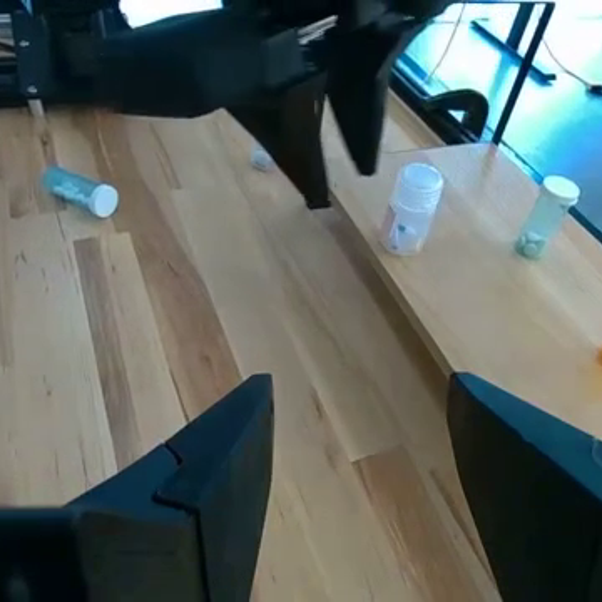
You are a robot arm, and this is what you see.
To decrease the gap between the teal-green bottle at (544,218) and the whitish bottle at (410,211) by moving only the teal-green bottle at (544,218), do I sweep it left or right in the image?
Left.
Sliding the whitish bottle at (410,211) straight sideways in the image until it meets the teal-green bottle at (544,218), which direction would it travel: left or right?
Right.
